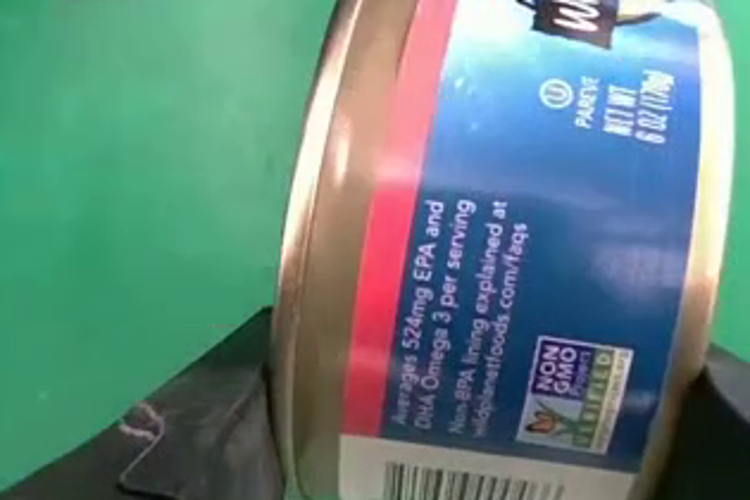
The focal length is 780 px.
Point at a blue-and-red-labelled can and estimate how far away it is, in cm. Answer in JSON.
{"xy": [515, 167], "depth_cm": 7.8}
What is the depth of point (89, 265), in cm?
19.1
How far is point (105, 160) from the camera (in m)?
0.206
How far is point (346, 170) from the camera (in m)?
0.078
